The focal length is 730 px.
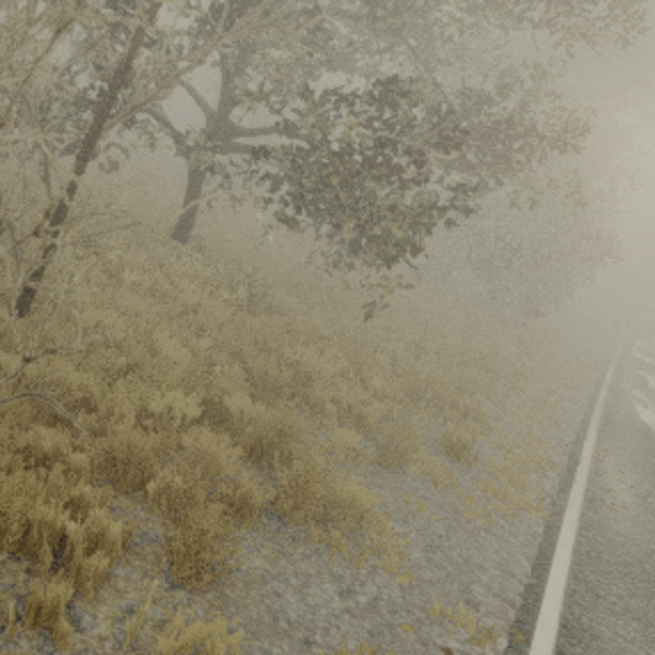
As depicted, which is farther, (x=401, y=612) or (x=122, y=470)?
(x=401, y=612)

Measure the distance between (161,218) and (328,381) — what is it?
10133mm

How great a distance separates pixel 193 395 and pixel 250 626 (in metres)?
2.73

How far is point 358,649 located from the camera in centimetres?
619

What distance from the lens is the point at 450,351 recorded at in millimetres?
19296

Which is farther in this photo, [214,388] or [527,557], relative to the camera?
[527,557]

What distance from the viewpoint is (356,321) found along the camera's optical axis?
52.5 ft

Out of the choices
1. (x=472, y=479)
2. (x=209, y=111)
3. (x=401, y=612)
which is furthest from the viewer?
(x=209, y=111)

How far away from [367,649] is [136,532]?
78.2 inches

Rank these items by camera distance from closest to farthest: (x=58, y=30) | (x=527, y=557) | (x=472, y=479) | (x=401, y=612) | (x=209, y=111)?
(x=58, y=30)
(x=401, y=612)
(x=527, y=557)
(x=472, y=479)
(x=209, y=111)

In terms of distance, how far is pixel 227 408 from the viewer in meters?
9.11

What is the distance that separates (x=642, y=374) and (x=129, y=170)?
2214 cm

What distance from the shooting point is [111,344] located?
937 cm

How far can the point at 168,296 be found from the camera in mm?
12490

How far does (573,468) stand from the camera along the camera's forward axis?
13830 mm

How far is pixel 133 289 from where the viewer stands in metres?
12.1

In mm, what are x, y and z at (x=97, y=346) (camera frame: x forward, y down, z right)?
(8952, 209, -2871)

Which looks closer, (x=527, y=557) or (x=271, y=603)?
(x=271, y=603)

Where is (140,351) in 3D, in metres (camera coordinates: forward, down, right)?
(9.44, 0.27, -2.44)

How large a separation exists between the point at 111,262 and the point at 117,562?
772 cm

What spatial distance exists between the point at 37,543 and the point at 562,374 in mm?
21414

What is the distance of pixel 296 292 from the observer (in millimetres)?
17642

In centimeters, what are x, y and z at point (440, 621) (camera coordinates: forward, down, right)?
(724, 247, 91)
